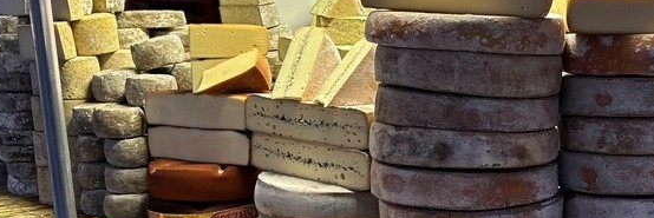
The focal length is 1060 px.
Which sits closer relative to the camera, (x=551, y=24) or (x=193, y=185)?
(x=551, y=24)

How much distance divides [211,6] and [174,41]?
6.05ft

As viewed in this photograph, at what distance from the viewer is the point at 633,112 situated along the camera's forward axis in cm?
202

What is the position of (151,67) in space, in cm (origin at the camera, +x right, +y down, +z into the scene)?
(-44, -11, 280)

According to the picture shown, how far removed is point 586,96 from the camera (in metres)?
2.06

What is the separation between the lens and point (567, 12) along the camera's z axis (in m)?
2.06

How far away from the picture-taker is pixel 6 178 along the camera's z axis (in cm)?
318

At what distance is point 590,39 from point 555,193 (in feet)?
1.03

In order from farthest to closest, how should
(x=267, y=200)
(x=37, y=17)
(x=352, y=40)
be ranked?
1. (x=352, y=40)
2. (x=267, y=200)
3. (x=37, y=17)

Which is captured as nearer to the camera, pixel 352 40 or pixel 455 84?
pixel 455 84

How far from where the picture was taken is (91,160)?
2789mm

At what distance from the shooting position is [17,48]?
2989mm

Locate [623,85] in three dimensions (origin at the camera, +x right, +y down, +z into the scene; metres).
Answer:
(0.58, -0.05, 2.02)

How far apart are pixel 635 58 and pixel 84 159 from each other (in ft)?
4.77

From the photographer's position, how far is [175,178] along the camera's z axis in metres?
2.57

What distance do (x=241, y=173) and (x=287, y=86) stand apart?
0.26 meters

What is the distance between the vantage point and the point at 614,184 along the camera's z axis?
6.69 feet

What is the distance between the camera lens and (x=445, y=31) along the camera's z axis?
77.8 inches

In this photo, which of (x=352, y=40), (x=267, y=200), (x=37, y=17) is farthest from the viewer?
(x=352, y=40)

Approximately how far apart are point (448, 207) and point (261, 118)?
640 millimetres

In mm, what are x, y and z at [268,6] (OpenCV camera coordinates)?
(-162, -289, 3014)

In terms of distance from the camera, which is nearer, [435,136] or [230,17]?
[435,136]

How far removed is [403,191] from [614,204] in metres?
0.42
